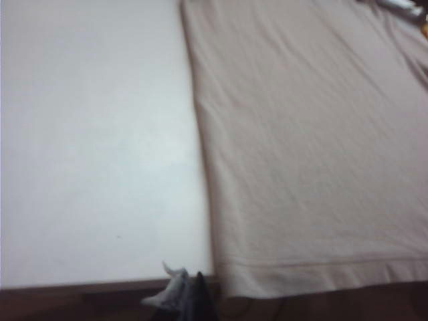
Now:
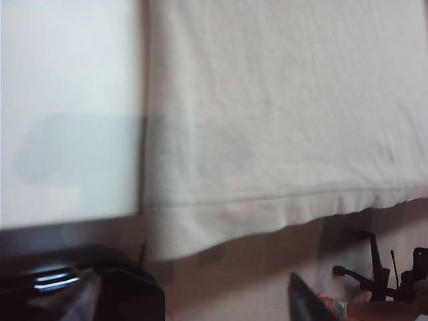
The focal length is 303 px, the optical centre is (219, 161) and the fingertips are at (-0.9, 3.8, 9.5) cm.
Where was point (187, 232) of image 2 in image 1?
[245, 282]
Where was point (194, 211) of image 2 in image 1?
[249, 270]
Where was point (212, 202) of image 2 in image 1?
[262, 266]
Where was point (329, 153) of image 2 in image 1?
[363, 230]
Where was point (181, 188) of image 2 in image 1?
[237, 254]
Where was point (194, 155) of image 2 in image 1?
[244, 235]
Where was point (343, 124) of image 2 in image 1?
[372, 206]
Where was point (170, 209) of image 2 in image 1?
[231, 265]
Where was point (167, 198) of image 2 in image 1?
[228, 259]
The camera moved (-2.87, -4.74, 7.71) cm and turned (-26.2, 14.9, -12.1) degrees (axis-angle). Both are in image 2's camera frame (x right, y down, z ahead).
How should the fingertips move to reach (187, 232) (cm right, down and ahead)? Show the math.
Match in image 1: (245, 282)
Lens distortion: small
With the camera's turn undone = (245, 282) rotated by (26.2, -14.9, 12.1) degrees = (155, 133)
Disparity in y = 133 − 232 = -99 px
Pixels from centre = 133 − 161 = -28 px
Depth = (focal length × move down − pixels from centre × move ahead) ÷ disparity = (303 × (-4.74) − (-28) × 7.71) ÷ (-99) = (-1436.22 − (-215.88)) ÷ (-99) = -1220.34 ÷ (-99) = 12.3 cm
Right of the camera = (x − centre x) × depth ÷ focal length = (187 − 219) × 12.3 ÷ 303 = -1.3 cm
Down from the camera = (y − centre y) × depth ÷ focal length = (232 − 161) × 12.3 ÷ 303 = 2.9 cm
From the fingertips = (right, down, depth) − fingertips = (-1.3, 2.9, 12.3) − (-0.9, 3.8, 9.5) = (-0.4, -0.9, 2.8) cm
Between the fingers? no
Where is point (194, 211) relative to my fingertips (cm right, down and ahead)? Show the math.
Match in image 1: (249, 270)
Lens distortion: small
With the camera's turn undone = (249, 270) rotated by (26.2, -14.9, 12.1) degrees = (161, 123)
Disparity in y = 123 − 211 = -88 px
Pixels from centre = 123 − 161 = -38 px
Depth = (focal length × move down − pixels from centre × move ahead) ÷ disparity = (303 × (-4.74) − (-38) × 7.71) ÷ (-88) = (-1436.22 − (-292.98)) ÷ (-88) = -1143.24 ÷ (-88) = 13.0 cm
Right of the camera = (x − centre x) × depth ÷ focal length = (194 − 219) × 13.0 ÷ 303 = -1.1 cm
Down from the camera = (y − centre y) × depth ÷ focal length = (211 − 161) × 13.0 ÷ 303 = 2.1 cm
From the fingertips = (right, down, depth) − fingertips = (-1.1, 2.1, 13.0) − (-0.9, 3.8, 9.5) = (-0.2, -1.7, 3.5) cm
Between the fingers? no
